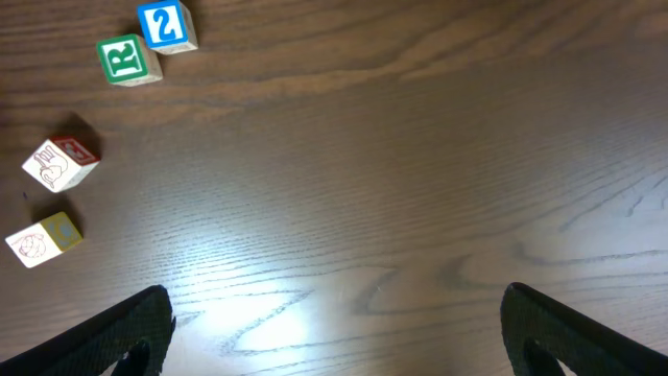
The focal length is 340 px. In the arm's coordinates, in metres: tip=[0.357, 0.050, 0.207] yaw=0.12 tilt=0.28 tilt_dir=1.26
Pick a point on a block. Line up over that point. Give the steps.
Block: at (58, 165)
Spot straight below the gripper: (303, 182)
Gap right in the picture ~ -0.186 m
Gap up in the picture ~ 0.021 m
Picture right, in the arm's axes = (cos(yaw), sin(yaw)) = (cos(0.12), sin(0.12)) = (0.993, 0.120)
Picture up, in the arm's axes = (-sin(yaw), cos(yaw)) = (-0.120, 0.993)
Move = gap right * picture right + gap up * picture up = -0.186 * (0.993, 0.120) + 0.021 * (-0.120, 0.993) = (-0.187, -0.001) m
Target = tip + move = (0.357, 0.050) + (-0.187, -0.001) = (0.170, 0.049) m
Length of the move = sqrt((-0.187)**2 + (-0.001)**2) = 0.187 m
Lined up before moving (within 0.02 m)? 0.187 >= 0.02, so no
